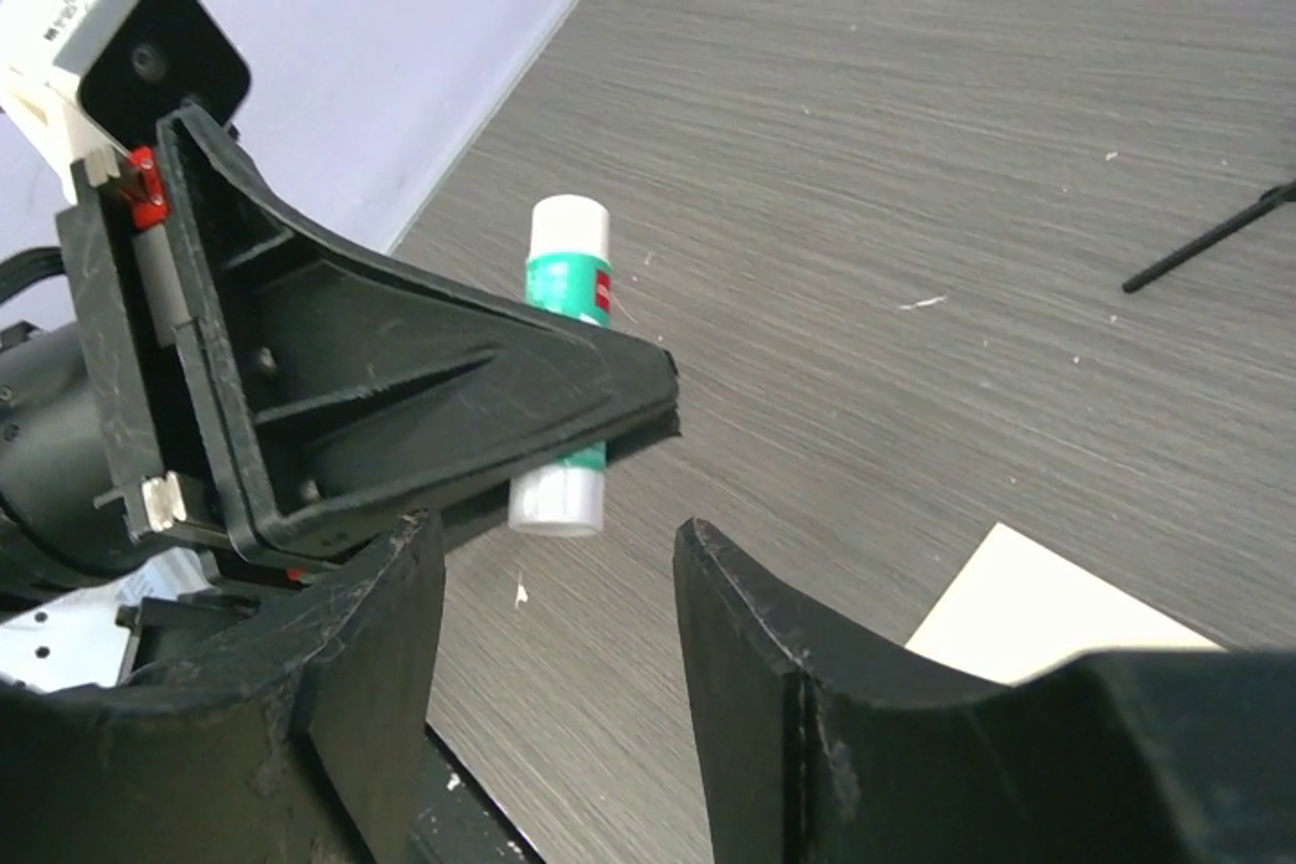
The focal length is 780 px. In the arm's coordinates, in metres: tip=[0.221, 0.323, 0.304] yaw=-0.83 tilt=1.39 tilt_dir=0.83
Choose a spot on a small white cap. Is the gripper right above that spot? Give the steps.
Small white cap: at (557, 494)
Where the gripper would land: (564, 541)
Error right in the picture ≈ 0.000 m
Error up in the picture ≈ 0.008 m
Picture right, in the arm's axes = (cos(yaw), sin(yaw)) = (cos(-0.83), sin(-0.83)) = (0.675, -0.738)
Picture up, in the arm's axes = (-sin(yaw), cos(yaw)) = (0.738, 0.675)
Move = error right × picture right + error up × picture up = 0.000 × (0.675, -0.738) + 0.008 × (0.738, 0.675) = (0.006, 0.005) m
New position = tip + move = (0.221, 0.323) + (0.006, 0.005) = (0.227, 0.328) m
Distance to move = √(0.006² + 0.005²) = 0.008 m
Lined up (within 0.02 m)? 0.008 < 0.02, so yes
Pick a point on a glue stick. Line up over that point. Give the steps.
Glue stick: at (567, 287)
Where the gripper would land: (564, 541)
Error right in the picture ≈ 0.008 m
Error up in the picture ≈ 0.051 m
Picture right, in the arm's axes = (cos(yaw), sin(yaw)) = (cos(-0.83), sin(-0.83)) = (0.675, -0.738)
Picture up, in the arm's axes = (-sin(yaw), cos(yaw)) = (0.738, 0.675)
Move = error right × picture right + error up × picture up = 0.008 × (0.675, -0.738) + 0.051 × (0.738, 0.675) = (0.043, 0.029) m
New position = tip + move = (0.221, 0.323) + (0.043, 0.029) = (0.264, 0.352) m
Distance to move = √(0.043² + 0.029²) = 0.052 m
Lined up to begin with (within 0.02 m)? 0.052 ≥ 0.02, so no
